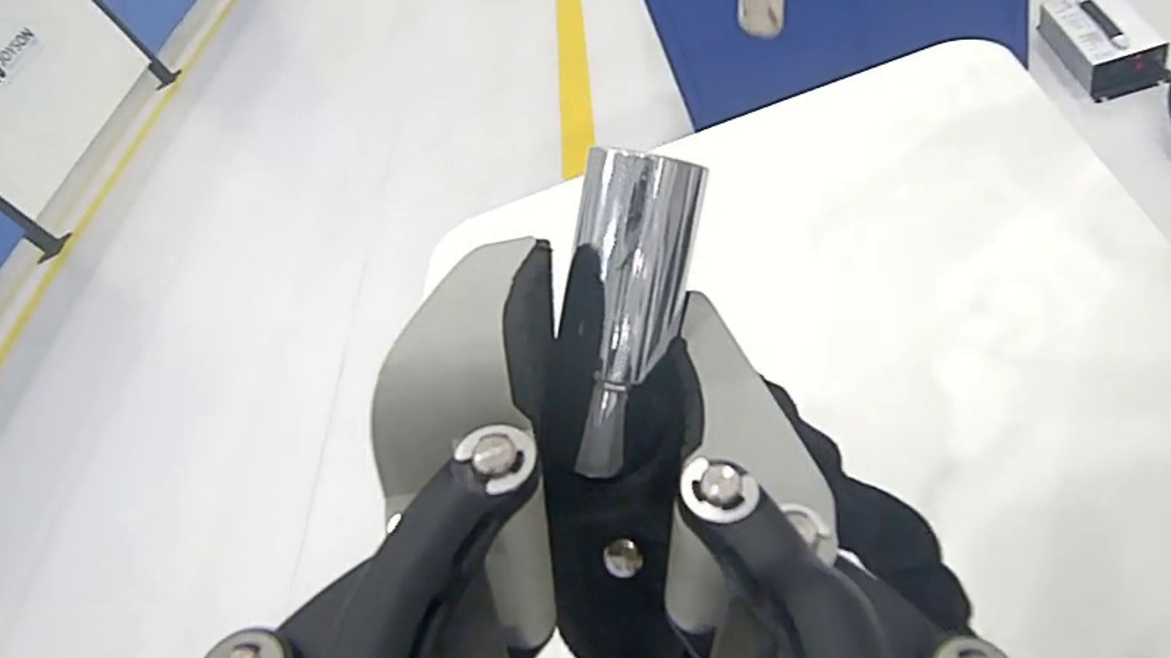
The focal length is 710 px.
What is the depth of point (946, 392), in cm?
44.7
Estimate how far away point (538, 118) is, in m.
2.065
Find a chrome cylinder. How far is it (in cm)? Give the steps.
Location: (639, 265)
Edge pixels: (594, 468), (649, 151)
Apparent size = sqrt((649 - 594)^2 + (468 - 151)^2) = 322 px
Actual size: about 5.0 cm
Distance = focal length * actual size / apparent size = 710 * 5.0 / 322 = 11.0 cm
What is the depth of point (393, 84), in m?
2.638
